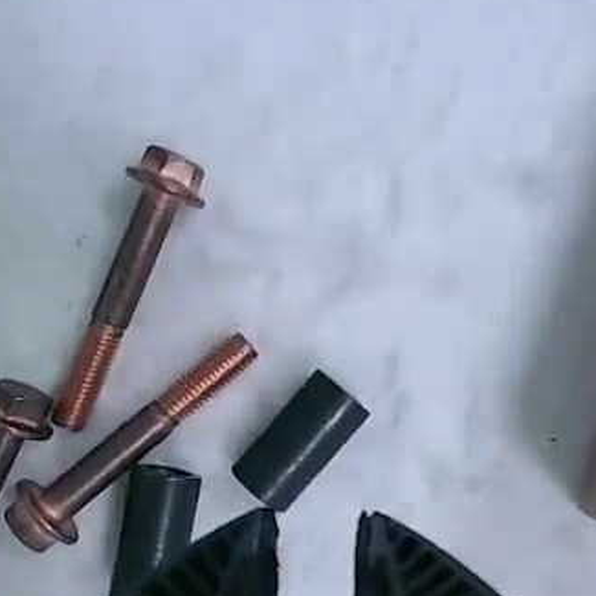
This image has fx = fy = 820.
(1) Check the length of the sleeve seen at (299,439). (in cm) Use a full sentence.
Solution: End to end, the sleeve seen at (299,439) spans about 3.6 cm.
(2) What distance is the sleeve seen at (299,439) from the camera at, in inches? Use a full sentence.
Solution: The camera is separated from the sleeve seen at (299,439) by 8.2 in.
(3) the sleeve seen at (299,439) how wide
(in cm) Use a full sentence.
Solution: The sleeve seen at (299,439) has a width of 1.8 cm.
